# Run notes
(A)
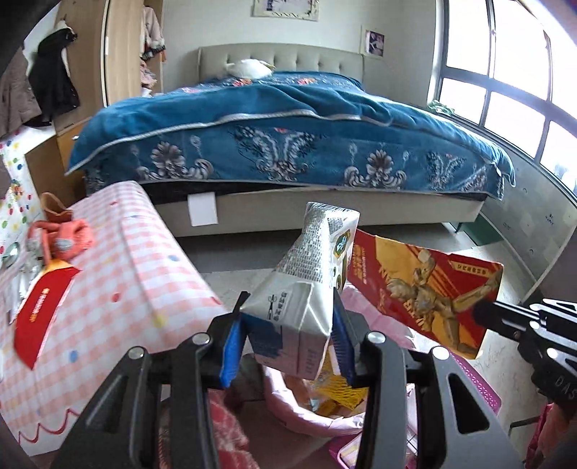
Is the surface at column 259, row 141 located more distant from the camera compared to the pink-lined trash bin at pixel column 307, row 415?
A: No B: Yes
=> B
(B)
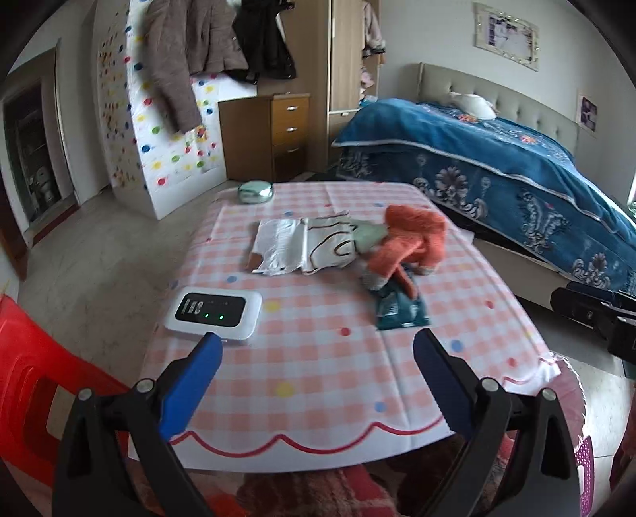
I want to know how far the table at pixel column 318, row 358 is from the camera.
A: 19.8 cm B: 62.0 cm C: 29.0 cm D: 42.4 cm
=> A
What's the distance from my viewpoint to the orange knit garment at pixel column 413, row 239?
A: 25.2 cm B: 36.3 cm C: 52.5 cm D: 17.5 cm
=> A
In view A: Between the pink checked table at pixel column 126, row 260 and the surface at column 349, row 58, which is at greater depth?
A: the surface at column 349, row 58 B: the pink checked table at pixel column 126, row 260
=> A
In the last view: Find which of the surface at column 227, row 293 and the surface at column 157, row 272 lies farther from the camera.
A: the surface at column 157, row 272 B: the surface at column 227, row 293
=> A
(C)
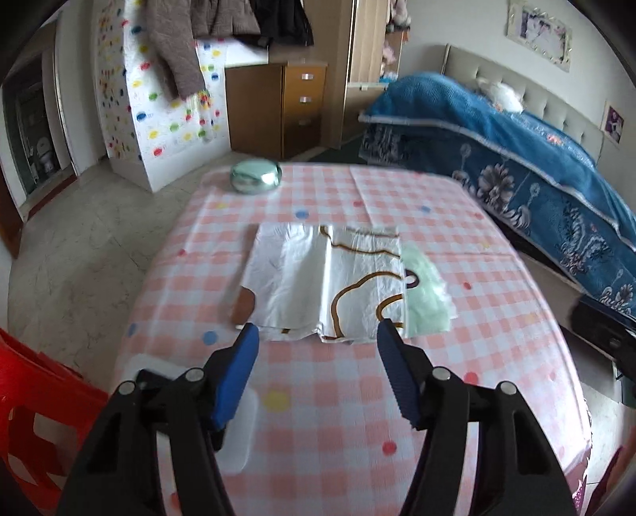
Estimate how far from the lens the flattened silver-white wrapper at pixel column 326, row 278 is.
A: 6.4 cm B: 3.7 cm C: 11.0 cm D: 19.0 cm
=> D
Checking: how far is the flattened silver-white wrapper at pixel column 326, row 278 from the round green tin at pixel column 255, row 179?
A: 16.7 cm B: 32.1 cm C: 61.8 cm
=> A
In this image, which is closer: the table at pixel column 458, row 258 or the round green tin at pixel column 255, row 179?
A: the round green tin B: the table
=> B
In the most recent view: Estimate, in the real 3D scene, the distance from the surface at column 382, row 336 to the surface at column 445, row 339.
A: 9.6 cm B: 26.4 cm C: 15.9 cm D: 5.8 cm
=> A
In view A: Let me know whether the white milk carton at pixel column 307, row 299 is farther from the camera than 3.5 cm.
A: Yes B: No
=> A
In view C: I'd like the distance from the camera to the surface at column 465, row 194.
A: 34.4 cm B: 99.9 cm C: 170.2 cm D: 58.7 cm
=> A
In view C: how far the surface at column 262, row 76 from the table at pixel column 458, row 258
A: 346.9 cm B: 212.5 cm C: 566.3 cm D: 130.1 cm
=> D
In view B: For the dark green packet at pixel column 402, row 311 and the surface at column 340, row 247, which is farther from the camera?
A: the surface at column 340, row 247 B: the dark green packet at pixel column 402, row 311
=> A
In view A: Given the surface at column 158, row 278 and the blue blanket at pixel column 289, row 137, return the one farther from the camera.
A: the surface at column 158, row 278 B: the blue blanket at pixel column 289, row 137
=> B
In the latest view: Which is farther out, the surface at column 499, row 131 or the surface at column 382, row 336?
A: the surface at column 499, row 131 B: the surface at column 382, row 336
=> A
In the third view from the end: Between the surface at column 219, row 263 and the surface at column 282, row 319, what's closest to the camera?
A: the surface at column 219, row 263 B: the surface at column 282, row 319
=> B
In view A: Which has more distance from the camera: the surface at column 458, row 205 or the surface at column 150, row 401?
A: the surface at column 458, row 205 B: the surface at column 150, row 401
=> A
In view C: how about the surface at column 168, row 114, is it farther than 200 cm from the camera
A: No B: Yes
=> A
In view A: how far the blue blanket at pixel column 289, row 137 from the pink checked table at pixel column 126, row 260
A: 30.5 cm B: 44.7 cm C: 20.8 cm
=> B
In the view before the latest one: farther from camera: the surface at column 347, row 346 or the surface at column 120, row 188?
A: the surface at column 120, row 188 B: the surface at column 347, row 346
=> A
